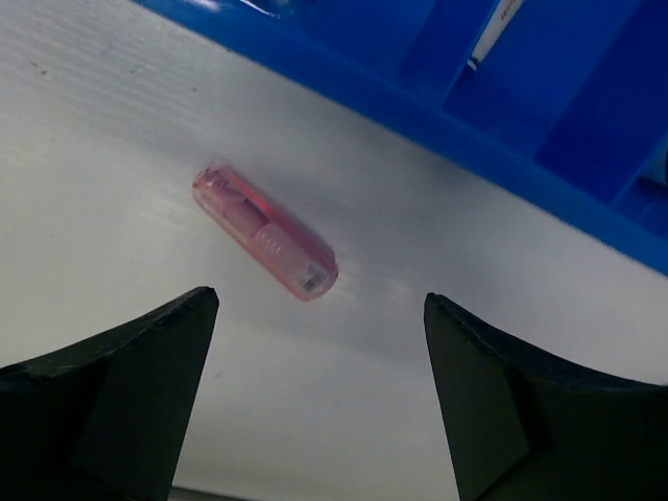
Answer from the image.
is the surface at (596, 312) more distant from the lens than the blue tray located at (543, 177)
yes
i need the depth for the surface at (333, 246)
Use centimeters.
21.7 centimeters
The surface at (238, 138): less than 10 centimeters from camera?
no
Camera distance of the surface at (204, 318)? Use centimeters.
14.0 centimeters
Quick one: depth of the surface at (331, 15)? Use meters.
0.165 meters
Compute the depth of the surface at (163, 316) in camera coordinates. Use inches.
4.4 inches
